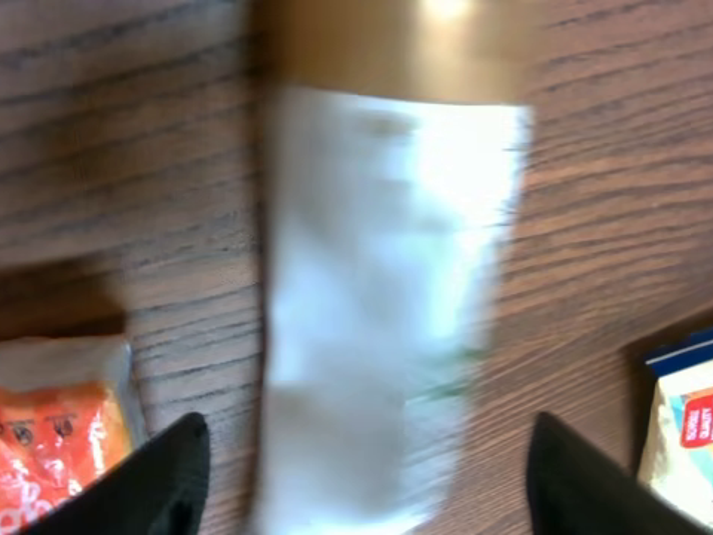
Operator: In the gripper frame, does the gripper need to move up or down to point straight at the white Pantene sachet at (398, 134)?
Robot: up
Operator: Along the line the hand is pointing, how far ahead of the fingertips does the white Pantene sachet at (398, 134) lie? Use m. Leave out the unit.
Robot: 0.070
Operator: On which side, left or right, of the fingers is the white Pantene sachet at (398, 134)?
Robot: right
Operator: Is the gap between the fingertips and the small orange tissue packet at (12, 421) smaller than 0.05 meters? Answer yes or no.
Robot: no
